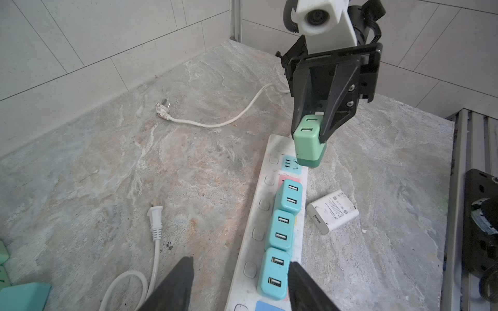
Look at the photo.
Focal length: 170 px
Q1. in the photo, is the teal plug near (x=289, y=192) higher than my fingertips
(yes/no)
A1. yes

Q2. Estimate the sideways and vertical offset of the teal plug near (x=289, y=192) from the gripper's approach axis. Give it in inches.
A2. right by 2.4, down by 1.8

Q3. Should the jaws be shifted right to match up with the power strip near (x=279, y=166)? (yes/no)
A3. yes

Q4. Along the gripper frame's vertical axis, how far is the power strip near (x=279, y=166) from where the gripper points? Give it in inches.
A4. down by 2.1

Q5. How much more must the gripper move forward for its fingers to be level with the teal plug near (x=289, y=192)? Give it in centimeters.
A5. 12.1

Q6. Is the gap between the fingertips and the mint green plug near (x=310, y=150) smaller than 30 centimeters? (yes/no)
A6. yes

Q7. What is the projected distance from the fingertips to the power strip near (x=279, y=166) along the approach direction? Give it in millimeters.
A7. 203

